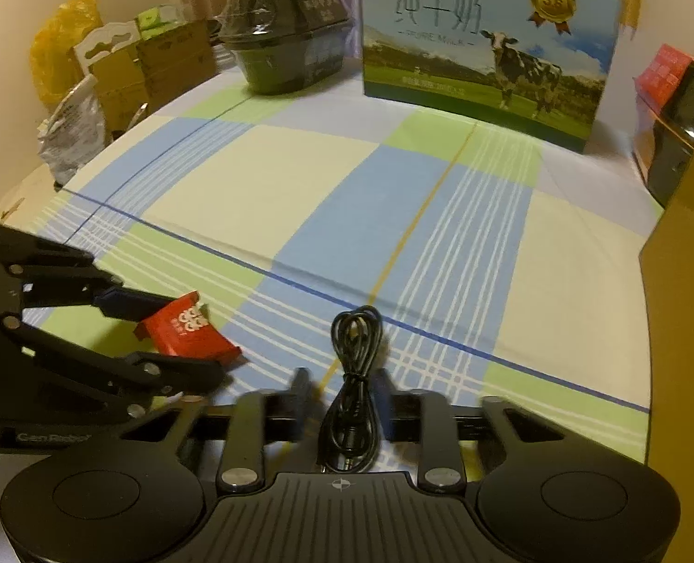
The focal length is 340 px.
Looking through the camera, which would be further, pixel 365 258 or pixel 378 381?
pixel 365 258

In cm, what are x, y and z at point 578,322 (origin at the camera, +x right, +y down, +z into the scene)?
(14.7, 2.4, 18.4)

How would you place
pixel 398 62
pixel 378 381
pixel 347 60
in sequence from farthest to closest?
pixel 347 60
pixel 398 62
pixel 378 381

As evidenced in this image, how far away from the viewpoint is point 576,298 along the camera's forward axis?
0.641ft

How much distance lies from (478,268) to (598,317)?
92 mm

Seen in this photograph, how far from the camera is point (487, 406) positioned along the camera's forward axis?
0.086 meters

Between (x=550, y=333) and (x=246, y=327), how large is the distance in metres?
0.180

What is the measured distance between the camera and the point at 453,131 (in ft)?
1.087

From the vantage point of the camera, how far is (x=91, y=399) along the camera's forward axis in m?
0.084

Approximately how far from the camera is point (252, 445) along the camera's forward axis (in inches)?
2.65

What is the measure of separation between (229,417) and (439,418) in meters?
0.054

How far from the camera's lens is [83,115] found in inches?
29.40

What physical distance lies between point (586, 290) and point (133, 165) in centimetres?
44.9

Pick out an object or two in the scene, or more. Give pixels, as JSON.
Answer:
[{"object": "coiled black cable", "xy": [358, 344]}]

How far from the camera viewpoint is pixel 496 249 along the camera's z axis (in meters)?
0.224

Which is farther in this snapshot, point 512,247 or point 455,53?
point 455,53

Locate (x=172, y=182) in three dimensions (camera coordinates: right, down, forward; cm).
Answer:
(-16.8, -9.7, 29.5)

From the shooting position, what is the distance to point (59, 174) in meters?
0.769
